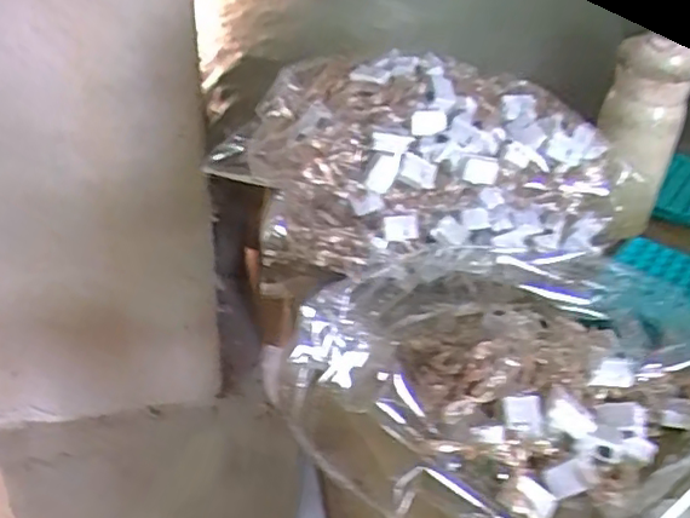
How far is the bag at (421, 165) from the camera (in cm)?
56.4
